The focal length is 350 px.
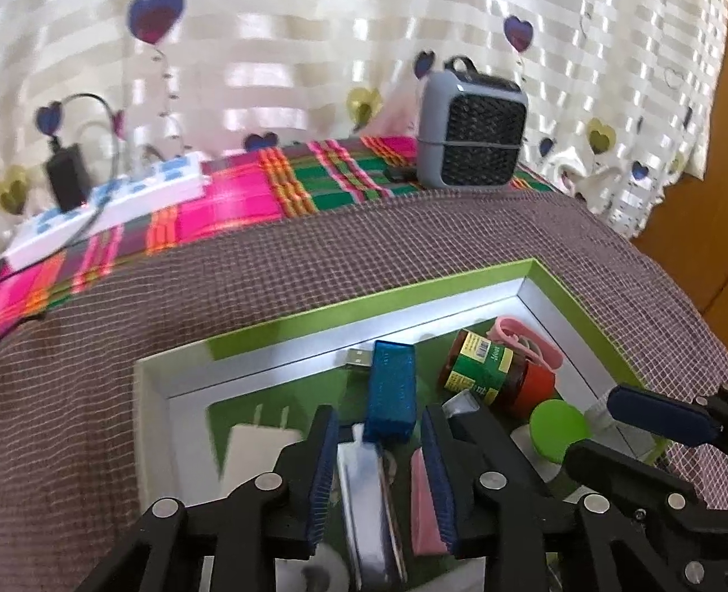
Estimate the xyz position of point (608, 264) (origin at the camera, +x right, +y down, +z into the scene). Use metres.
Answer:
(0.243, -0.036, 0.285)

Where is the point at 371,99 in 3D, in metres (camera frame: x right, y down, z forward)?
(0.008, -0.266, 0.415)

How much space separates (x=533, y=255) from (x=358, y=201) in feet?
0.55

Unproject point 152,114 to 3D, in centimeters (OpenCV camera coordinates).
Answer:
(-24.8, -21.7, 31.2)

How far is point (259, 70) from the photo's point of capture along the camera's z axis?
33.3 centimetres

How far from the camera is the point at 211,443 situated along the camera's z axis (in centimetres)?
14.6

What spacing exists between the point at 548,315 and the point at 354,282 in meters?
0.13

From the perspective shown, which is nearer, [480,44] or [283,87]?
[283,87]

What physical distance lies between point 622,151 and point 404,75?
19.08 inches

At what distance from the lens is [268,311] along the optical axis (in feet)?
0.69

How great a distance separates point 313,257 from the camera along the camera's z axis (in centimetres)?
25.2

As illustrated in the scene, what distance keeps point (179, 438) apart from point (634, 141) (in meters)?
0.82

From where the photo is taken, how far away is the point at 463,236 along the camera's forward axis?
0.961 ft

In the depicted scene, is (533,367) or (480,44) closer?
(533,367)

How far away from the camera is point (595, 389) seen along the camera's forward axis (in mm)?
173

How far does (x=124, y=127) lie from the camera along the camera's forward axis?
304 mm

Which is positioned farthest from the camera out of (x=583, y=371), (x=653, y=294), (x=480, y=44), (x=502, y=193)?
(x=480, y=44)

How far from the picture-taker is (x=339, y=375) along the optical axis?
0.18 meters

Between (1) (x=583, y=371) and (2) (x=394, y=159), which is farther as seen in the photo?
(2) (x=394, y=159)

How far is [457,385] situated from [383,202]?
0.20 meters

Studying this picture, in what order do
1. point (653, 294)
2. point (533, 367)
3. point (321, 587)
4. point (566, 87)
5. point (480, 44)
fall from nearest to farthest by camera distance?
1. point (321, 587)
2. point (533, 367)
3. point (653, 294)
4. point (480, 44)
5. point (566, 87)

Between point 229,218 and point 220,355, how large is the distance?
0.564 feet

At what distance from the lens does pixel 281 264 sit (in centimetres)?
24.4
